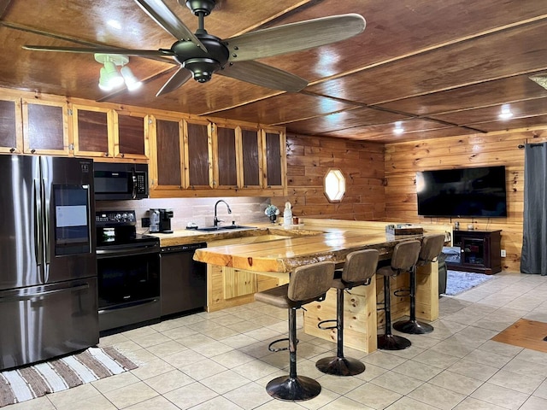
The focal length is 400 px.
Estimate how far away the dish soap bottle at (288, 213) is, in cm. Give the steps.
Endpoints: (287, 201), (287, 225)
Real size ≈ 33.6 cm
Size in the image = 225 - 201 = 24 px
Depth = focal length * real size / size in the image = 400 * 33.6 / 24 = 560.0 cm
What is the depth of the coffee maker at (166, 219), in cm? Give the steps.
Endpoints: (166, 209), (165, 233)
Real size ≈ 28.0 cm
Size in the image = sqrt((166 - 165)^2 + (233 - 209)^2) = 24 px
Depth = focal length * real size / size in the image = 400 * 28.0 / 24 = 466.7 cm
